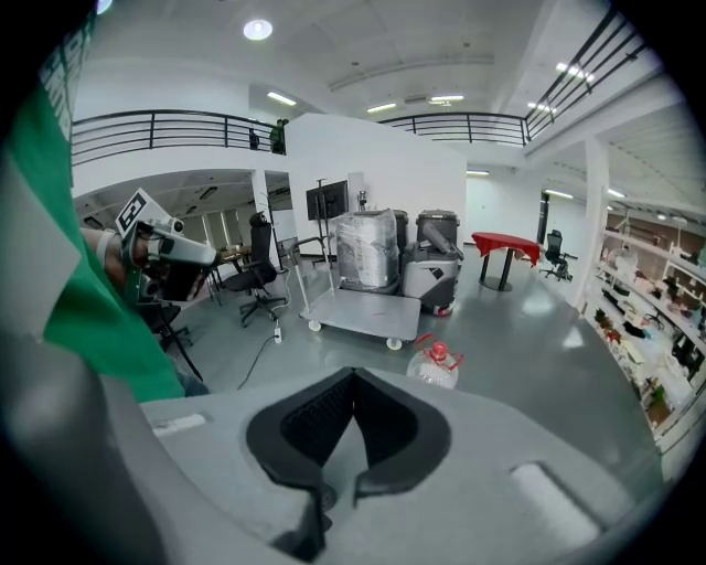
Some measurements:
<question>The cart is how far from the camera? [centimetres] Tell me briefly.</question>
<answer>154 cm or so.</answer>
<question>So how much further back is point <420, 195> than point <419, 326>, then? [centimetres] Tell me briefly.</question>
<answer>By about 108 cm.</answer>
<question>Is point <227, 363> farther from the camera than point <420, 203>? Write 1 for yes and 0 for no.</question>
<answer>0</answer>
